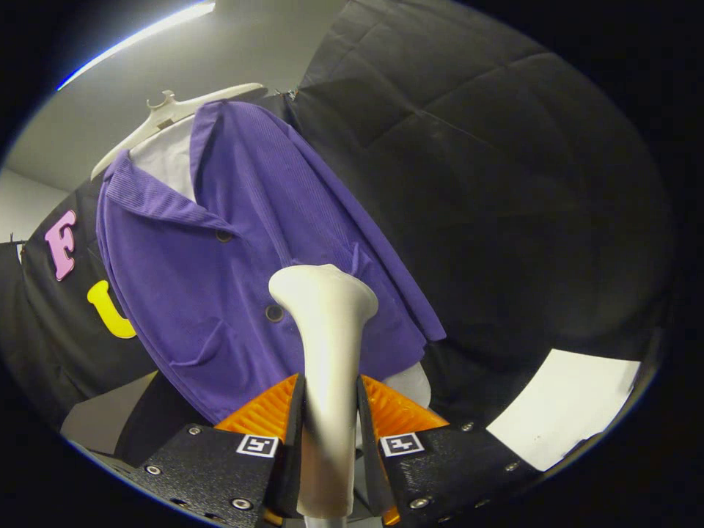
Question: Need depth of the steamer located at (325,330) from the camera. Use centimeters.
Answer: roughly 13.6cm

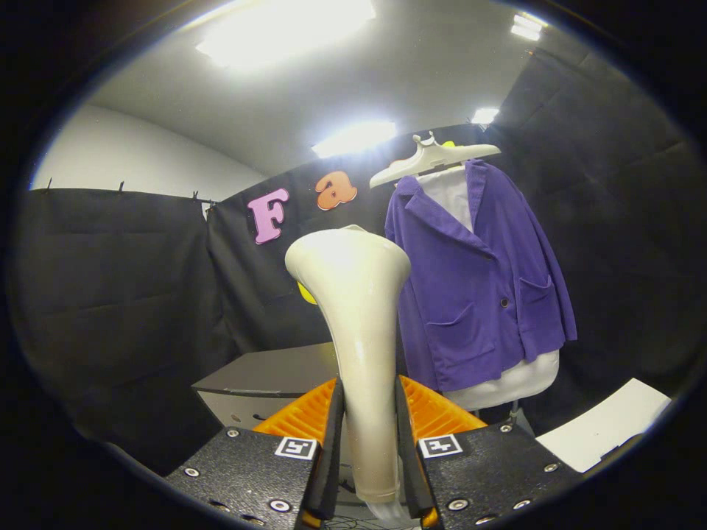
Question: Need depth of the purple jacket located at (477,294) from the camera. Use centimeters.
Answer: roughly 49.4cm

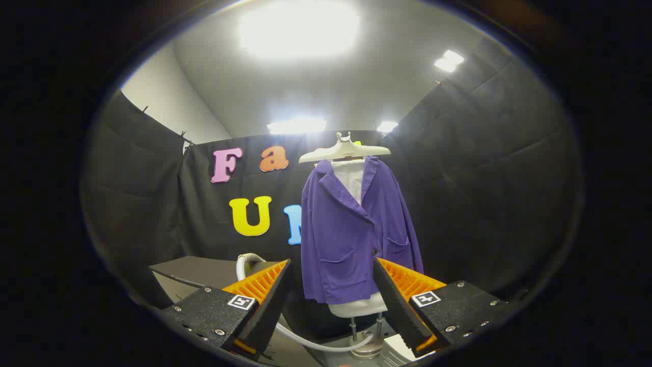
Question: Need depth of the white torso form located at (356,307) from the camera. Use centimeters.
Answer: roughly 45.2cm

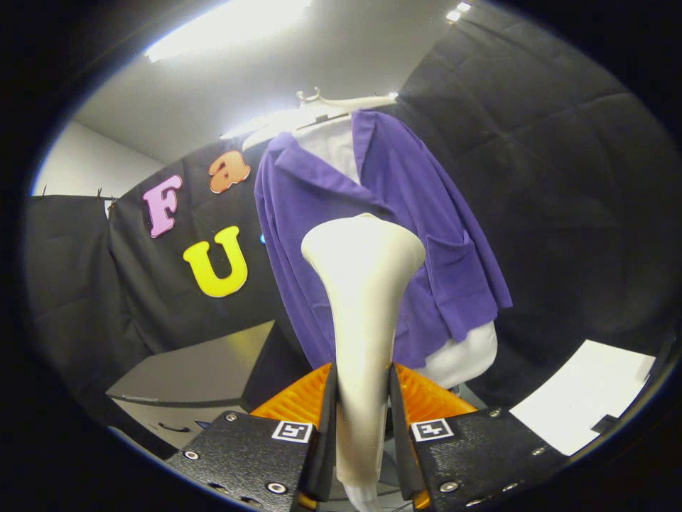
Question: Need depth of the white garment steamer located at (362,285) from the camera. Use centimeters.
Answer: roughly 14.2cm

